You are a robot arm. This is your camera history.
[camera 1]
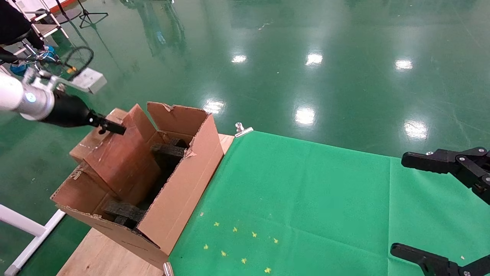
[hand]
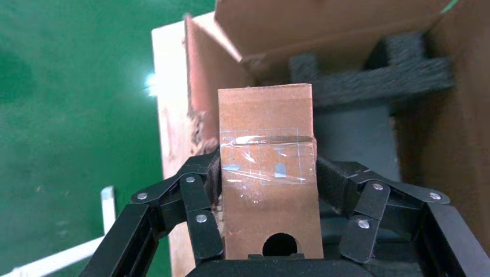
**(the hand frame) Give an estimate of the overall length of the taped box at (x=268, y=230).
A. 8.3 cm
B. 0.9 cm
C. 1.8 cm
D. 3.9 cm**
A. 8.3 cm

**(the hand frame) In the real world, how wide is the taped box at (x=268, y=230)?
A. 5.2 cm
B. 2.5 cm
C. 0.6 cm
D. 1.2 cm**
A. 5.2 cm

